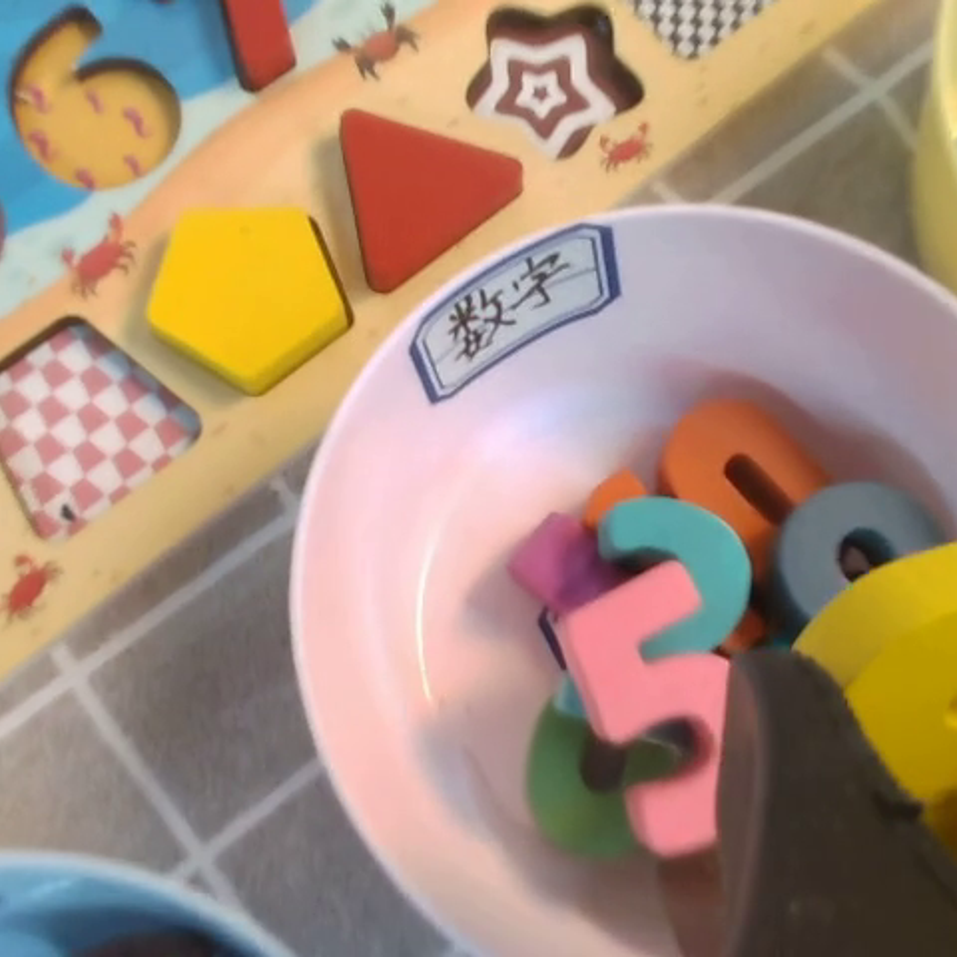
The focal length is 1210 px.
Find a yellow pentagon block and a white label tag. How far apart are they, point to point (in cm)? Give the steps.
Yellow pentagon block: pixel (248, 294), depth ≈ 22.6 cm
White label tag: pixel (519, 310), depth ≈ 20.3 cm
Offset in the image plane ≈ 5.1 cm
Depth offset = 22.6 - 20.3 = 2.3 cm
Straight-line distance = √(offset in the image plane² + depth offset²) = √(5.1² + 2.3²) = 5.6 cm
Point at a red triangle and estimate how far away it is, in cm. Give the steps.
Pixel: (419, 190)
Edge pixels: (351, 204), (521, 171)
Apparent size = √((521 - 351)² + (204 - 171)²) = 173 px
Real size ≈ 3.4 cm
Distance = focal length · real size / apparent size = 1210 · 3.4 / 173 = 23.8 cm
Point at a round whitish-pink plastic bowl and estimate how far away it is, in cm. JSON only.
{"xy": [423, 579], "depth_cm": 22.0}
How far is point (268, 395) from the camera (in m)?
0.228
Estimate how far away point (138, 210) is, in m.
0.236
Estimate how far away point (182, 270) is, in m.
0.227
